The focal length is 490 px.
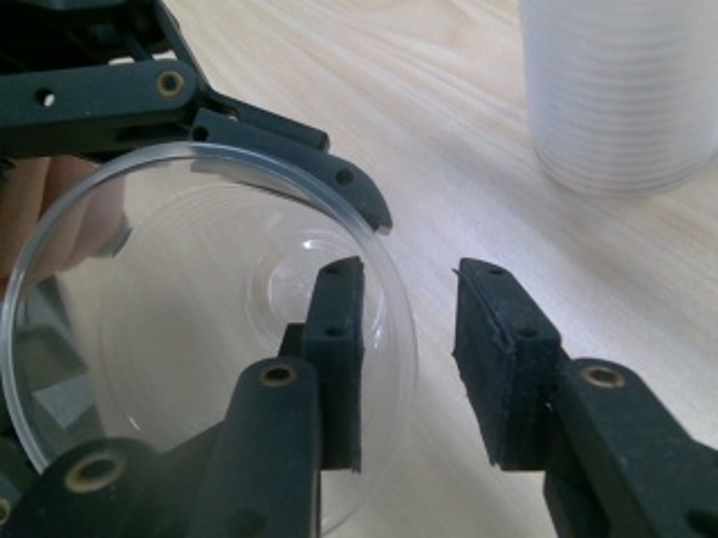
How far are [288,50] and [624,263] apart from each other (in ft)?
0.740

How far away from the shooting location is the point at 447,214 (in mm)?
200

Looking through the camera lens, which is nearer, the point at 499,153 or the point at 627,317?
the point at 627,317

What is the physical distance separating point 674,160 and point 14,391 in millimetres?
191

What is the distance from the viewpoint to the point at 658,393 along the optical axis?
5.70 inches

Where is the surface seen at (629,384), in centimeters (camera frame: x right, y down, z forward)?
(3.7, 1.6, 6.6)

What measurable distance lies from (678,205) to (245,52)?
25.8 centimetres

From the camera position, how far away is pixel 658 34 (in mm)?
122

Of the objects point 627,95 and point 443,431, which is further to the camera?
point 443,431

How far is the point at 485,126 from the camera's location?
21.3 centimetres

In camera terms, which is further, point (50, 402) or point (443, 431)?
point (443, 431)

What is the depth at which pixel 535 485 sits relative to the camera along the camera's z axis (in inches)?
5.74

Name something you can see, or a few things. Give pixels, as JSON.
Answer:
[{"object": "clear cup", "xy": [207, 337]}]

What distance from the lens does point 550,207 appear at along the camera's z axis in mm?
185

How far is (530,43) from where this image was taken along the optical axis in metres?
0.151

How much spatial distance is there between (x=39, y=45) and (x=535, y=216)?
0.524ft

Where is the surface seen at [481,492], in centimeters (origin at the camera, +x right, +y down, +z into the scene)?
(3.8, 6.9, 15.0)

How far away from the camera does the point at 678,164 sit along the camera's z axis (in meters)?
0.162
